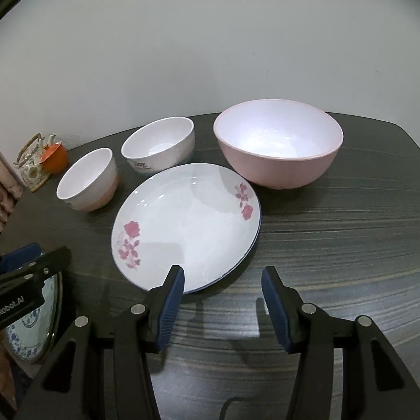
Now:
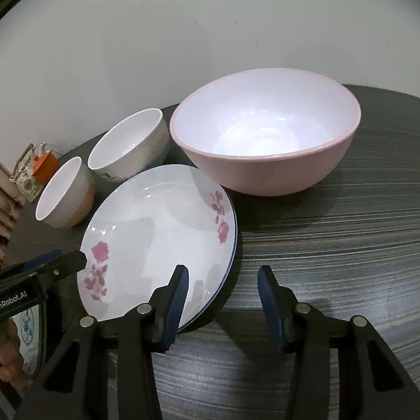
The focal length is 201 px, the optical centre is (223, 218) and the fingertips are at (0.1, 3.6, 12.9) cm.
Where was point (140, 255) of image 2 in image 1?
[171, 232]
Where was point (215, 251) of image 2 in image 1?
[240, 226]
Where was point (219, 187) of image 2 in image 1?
[244, 180]
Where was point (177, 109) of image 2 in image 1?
[219, 117]
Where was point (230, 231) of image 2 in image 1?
[254, 211]
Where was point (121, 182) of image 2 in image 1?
[153, 173]
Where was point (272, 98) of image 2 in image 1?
[283, 121]
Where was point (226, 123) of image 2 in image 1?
[252, 133]
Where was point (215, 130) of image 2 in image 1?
[244, 136]
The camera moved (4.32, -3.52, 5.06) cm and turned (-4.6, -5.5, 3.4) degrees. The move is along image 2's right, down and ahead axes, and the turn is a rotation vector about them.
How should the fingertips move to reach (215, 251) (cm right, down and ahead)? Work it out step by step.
Same point in image 1: (240, 226)
Lens distortion: small
With the camera's turn undone = (240, 226) rotated by (4.6, 5.5, -3.4) degrees = (260, 208)
Shift in x = 260 − 215 = 45 px
Pixels from centre = 260 − 223 = 37 px
Depth = (focal length × move right − pixels from centre × move ahead) ÷ shift = (201 × 4.32 − 37 × 5.06) ÷ 45 = (868.32 − 187.22) ÷ 45 = 681.1 ÷ 45 = 15.1 cm
Right of the camera ≈ -0.5 cm
Down from the camera ≈ 2.6 cm
From the fingertips = (right, down, depth) − fingertips = (-0.5, 2.6, 15.1) − (0.1, 3.6, 12.9) = (-0.6, -1.0, 2.2) cm
Between the fingers? no
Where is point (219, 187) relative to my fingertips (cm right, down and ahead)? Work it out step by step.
Same point in image 1: (244, 180)
Lens distortion: small
With the camera's turn undone = (244, 180) rotated by (4.6, 5.5, -3.4) degrees = (261, 160)
Shift in x = 261 − 219 = 42 px
Pixels from centre = 261 − 223 = 38 px
Depth = (focal length × move right − pixels from centre × move ahead) ÷ shift = (201 × 4.32 − 38 × 5.06) ÷ 42 = (868.32 − 192.28) ÷ 42 = 676.04 ÷ 42 = 16.1 cm
Right of the camera = (x − centre x) × depth ÷ focal length = (219 − 223) × 16.1 ÷ 201 = -0.3 cm
Down from the camera = (y − centre y) × depth ÷ focal length = (187 − 218) × 16.1 ÷ 201 = -2.5 cm
From the fingertips = (right, down, depth) − fingertips = (-0.3, -2.5, 16.1) − (0.1, 3.6, 12.9) = (-0.4, -6.1, 3.2) cm
Between the fingers? no
